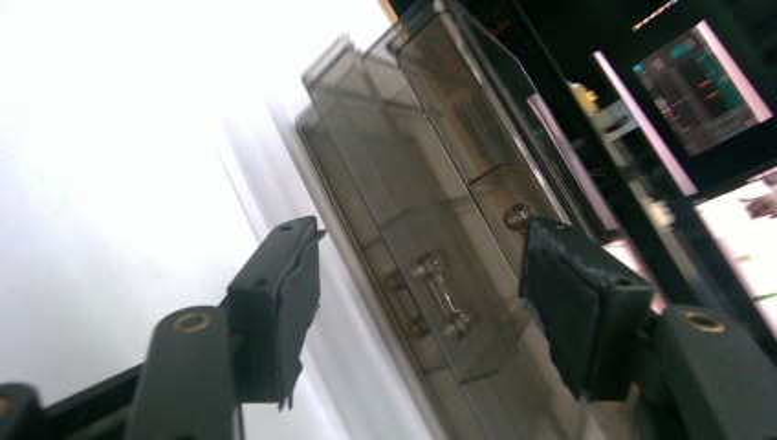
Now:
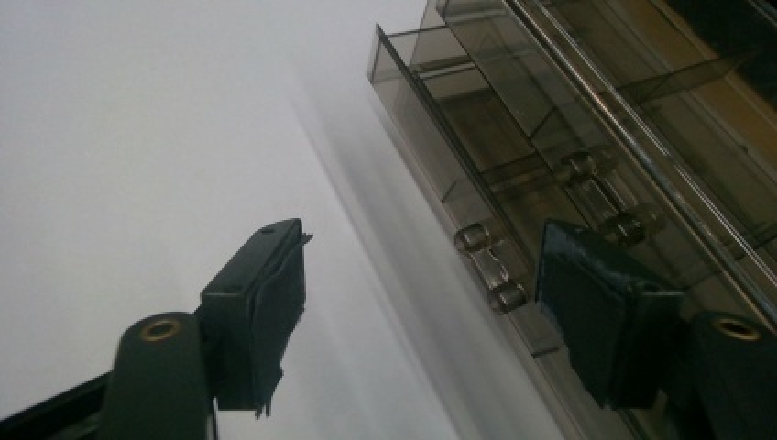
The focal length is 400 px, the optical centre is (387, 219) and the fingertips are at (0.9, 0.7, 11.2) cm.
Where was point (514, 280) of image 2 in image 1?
[460, 311]
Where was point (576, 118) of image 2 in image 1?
[512, 174]
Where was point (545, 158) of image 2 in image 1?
[478, 202]
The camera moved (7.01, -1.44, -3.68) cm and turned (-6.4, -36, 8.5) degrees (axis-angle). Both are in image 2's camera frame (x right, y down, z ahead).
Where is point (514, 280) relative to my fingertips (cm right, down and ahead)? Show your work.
In image 1: (460, 311)
Lens distortion: small
With the camera's turn undone = (460, 311) rotated by (6.4, 36, -8.5) degrees = (817, 252)
Parallax in x = 817 - 514 = 303 px
Pixels from centre = 817 - 387 = 430 px
Depth = (focal length * move right - pixels from centre * move ahead) / parallax = (400 * 7.01 - 430 * (-3.68)) / 303 = (2804 - (-1582.4)) / 303 = 4386.4 / 303 = 14.5 cm
Right of the camera = (x - centre x) * depth / focal length = (514 - 387) * 14.5 / 400 = 4.6 cm
Down from the camera = (y - centre y) * depth / focal length = (280 - 219) * 14.5 / 400 = 2.2 cm
From the fingertips = (right, down, depth) - fingertips = (4.6, 2.2, 14.5) - (0.9, 0.7, 11.2) = (3.7, 1.5, 3.3) cm
Between the fingers? no
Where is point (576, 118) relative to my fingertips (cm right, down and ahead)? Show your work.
In image 1: (512, 174)
Lens distortion: small
With the camera's turn undone = (512, 174) rotated by (6.4, 36, -8.5) degrees = (914, 28)
Parallax in x = 914 - 576 = 338 px
Pixels from centre = 914 - 387 = 527 px
Depth = (focal length * move right - pixels from centre * move ahead) / parallax = (400 * 7.01 - 527 * (-3.68)) / 338 = (2804 - (-1939.36)) / 338 = 4743.36 / 338 = 14.0 cm
Right of the camera = (x - centre x) * depth / focal length = (576 - 387) * 14.0 / 400 = 6.6 cm
Down from the camera = (y - centre y) * depth / focal length = (118 - 219) * 14.0 / 400 = -3.5 cm
From the fingertips = (right, down, depth) - fingertips = (6.6, -3.5, 14.0) - (0.9, 0.7, 11.2) = (5.7, -4.2, 2.8) cm
Between the fingers? no
